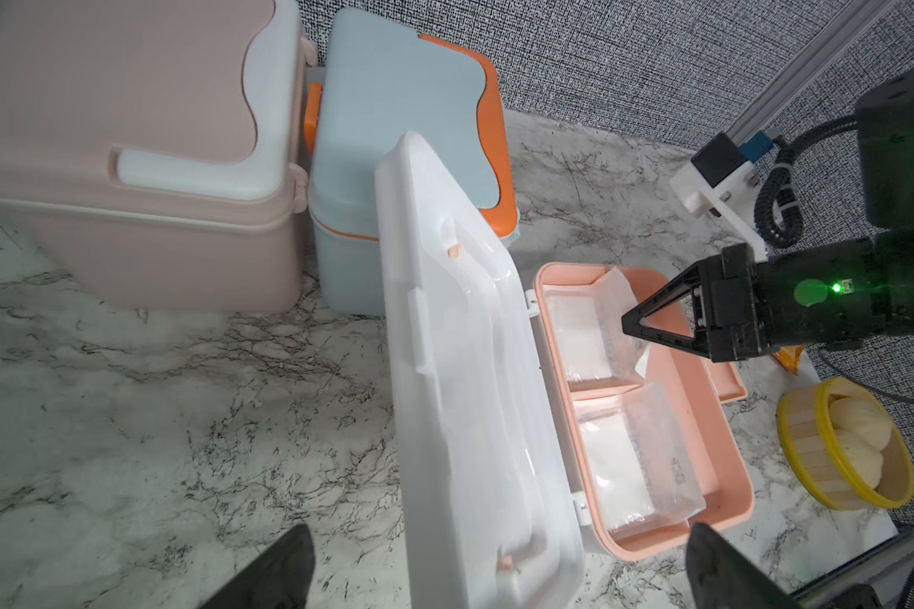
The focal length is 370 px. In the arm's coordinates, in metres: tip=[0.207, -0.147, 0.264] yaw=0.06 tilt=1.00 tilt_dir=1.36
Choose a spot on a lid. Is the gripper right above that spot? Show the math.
Lid: pixel (404, 83)
Where the gripper would land: (375, 537)
Gap right in the image ≈ -0.036 m (measured in the arm's xy plane; from this camera angle, the point appears right of the landing spot)
Gap up in the image ≈ 0.304 m
Image right, in the arm's axes = (cos(yaw), sin(yaw)) = (cos(0.06), sin(0.06)) = (0.998, 0.060)
Image up, in the arm's axes = (-sin(yaw), cos(yaw)) = (-0.060, 0.998)
Move = gap right × image right + gap up × image up = -0.036 × (0.998, 0.060) + 0.304 × (-0.060, 0.998) = (-0.054, 0.301) m
Target = tip + move = (0.207, -0.147) + (-0.054, 0.301) = (0.153, 0.154) m
Distance to move = √((-0.054)² + 0.301²) = 0.306 m
Lined up (within 0.02 m)? 0.306 ≥ 0.02, so no
